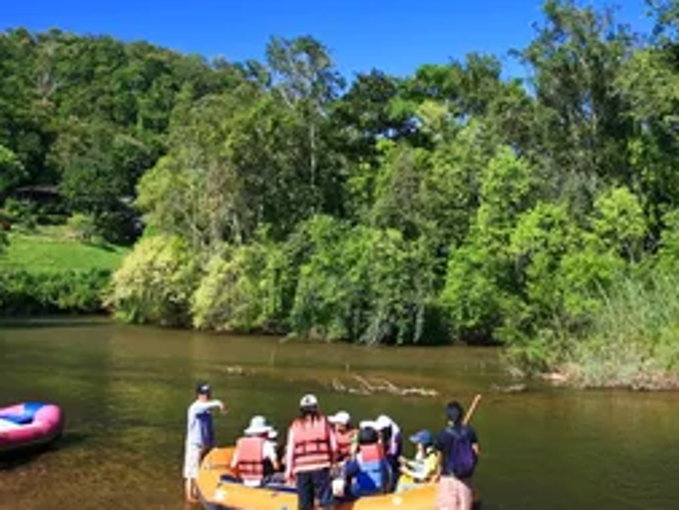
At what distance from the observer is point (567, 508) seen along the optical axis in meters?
16.3

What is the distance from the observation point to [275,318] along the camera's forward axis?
1932 inches

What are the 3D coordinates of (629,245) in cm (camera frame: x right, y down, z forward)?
(1135, -36, 3620)

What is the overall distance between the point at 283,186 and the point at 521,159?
47.2ft

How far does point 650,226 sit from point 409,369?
11.6 m

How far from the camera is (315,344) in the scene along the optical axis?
146 feet

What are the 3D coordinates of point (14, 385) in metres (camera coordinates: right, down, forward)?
(-10.16, 4.02, 31.15)

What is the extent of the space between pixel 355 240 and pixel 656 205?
14.7 metres

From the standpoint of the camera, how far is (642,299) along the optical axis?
30.3 metres

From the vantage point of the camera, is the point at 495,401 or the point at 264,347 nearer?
the point at 495,401

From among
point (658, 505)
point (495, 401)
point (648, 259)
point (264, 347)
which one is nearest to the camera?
point (658, 505)

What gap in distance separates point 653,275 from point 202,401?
1930 centimetres

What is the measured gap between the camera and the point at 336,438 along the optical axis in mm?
14462

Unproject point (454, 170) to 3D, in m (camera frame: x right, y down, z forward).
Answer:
(5.84, -4.26, 46.93)

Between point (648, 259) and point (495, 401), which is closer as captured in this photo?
point (495, 401)

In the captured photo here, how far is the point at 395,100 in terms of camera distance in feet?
206

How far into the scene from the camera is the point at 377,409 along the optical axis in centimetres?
2625

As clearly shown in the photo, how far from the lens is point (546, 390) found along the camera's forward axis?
95.5ft

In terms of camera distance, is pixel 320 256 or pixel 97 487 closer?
pixel 97 487

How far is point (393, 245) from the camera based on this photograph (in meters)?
44.4

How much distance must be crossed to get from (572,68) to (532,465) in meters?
27.7

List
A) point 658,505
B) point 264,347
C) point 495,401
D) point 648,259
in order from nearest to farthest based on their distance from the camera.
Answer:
point 658,505 < point 495,401 < point 648,259 < point 264,347

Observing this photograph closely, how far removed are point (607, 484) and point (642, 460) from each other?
7.52 ft
